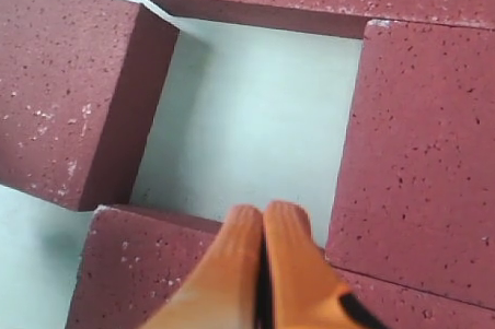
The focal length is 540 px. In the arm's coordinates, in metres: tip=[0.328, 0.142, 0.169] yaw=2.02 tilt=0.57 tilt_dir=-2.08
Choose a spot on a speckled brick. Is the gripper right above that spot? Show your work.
Speckled brick: at (42, 74)
Going straight down, the gripper lands at: (362, 198)
Offset right in the picture: about -0.183 m
Offset up in the picture: about 0.064 m
Picture right, in the arm's axes = (cos(yaw), sin(yaw)) = (cos(2.02), sin(2.02)) = (-0.434, 0.901)
Picture up, in the arm's axes = (-sin(yaw), cos(yaw)) = (-0.901, -0.434)
Move = offset right * picture right + offset up * picture up = -0.183 * (-0.434, 0.901) + 0.064 * (-0.901, -0.434) = (0.022, -0.193) m
Goal = tip + move = (0.328, 0.142) + (0.022, -0.193) = (0.350, -0.051) m
Length of the move = sqrt(0.022^2 + (-0.193)^2) = 0.194 m
Lined up (within 0.02 m)? 0.194 >= 0.02, so no
